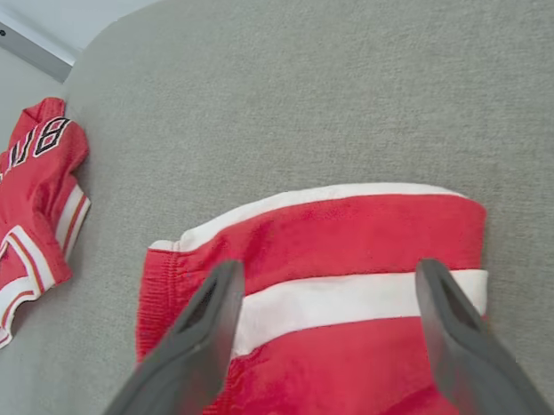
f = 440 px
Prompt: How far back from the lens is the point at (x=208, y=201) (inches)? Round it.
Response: about 11 inches

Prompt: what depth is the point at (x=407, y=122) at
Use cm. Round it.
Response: about 22 centimeters

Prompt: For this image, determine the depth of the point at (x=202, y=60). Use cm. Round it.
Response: about 36 centimeters

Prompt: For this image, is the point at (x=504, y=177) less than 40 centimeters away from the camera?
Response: yep

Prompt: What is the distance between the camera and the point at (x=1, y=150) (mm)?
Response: about 947 millimeters

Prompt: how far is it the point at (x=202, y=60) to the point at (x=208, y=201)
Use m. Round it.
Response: about 0.14 meters

